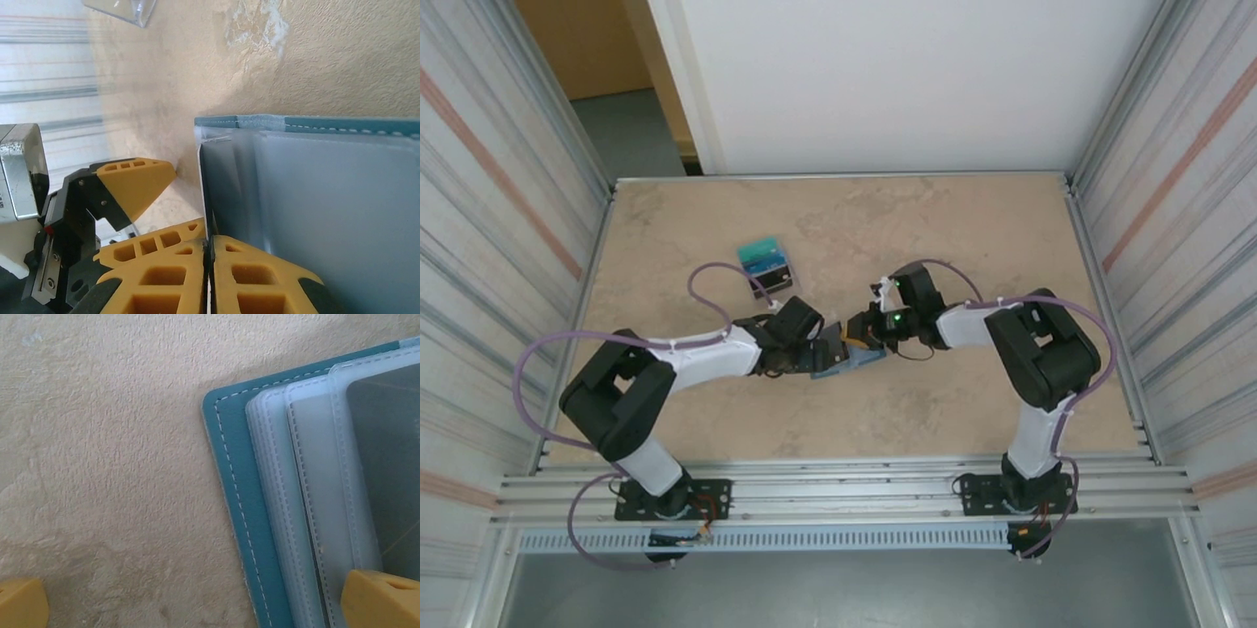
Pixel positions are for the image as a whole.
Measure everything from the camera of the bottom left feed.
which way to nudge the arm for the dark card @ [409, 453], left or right right
